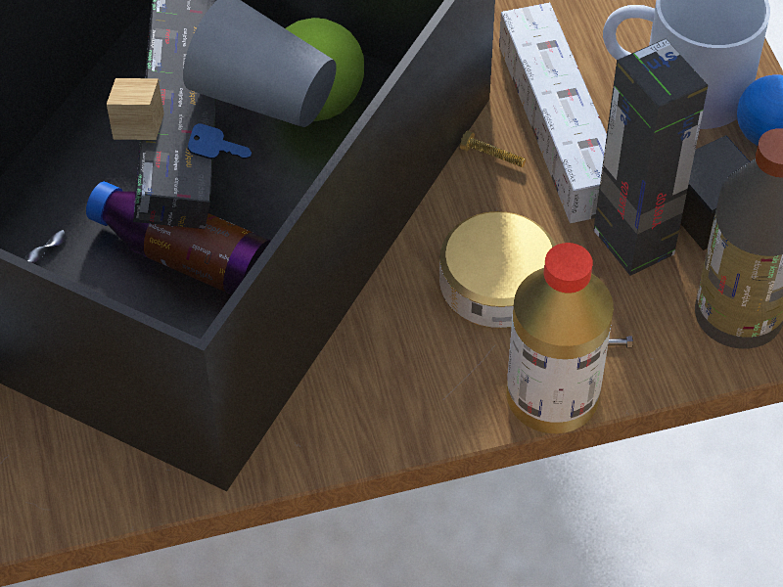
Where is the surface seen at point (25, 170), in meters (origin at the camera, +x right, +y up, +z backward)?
(-0.279, 0.094, -1.383)

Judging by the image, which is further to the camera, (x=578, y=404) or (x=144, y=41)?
(x=144, y=41)

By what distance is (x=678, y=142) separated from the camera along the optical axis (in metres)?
1.220

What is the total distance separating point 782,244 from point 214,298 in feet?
1.330

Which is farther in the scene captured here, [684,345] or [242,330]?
[684,345]

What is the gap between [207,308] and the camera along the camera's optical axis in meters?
1.307

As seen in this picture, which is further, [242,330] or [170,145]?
[170,145]

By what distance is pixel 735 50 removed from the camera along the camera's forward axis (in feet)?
4.391

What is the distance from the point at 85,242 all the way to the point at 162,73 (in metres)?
0.140

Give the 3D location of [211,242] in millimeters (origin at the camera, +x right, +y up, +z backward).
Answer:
(-127, 36, -1284)

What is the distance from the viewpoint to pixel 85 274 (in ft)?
4.348

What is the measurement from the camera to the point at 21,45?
133.3 cm

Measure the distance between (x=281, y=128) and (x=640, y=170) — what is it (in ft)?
1.018

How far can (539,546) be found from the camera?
84.63 inches

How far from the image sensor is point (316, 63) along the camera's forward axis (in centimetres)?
124.7

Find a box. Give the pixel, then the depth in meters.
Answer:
[168, 157], 1.271 meters

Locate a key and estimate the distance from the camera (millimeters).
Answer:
(213, 143), 1277 millimeters

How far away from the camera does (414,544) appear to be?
2.152 metres

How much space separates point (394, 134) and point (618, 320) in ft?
0.697
